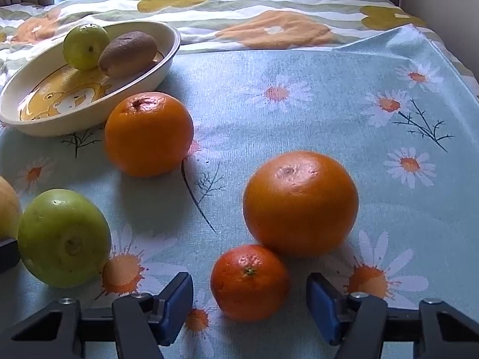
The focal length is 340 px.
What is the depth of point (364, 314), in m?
0.084
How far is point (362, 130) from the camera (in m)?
0.243
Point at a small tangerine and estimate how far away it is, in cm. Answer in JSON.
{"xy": [250, 281], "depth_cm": 14.1}
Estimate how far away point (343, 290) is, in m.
0.165
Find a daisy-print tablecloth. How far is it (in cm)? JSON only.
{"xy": [333, 72], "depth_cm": 30.0}
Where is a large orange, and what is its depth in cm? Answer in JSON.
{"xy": [299, 202], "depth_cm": 15.1}
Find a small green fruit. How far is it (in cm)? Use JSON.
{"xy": [86, 40], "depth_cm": 29.7}
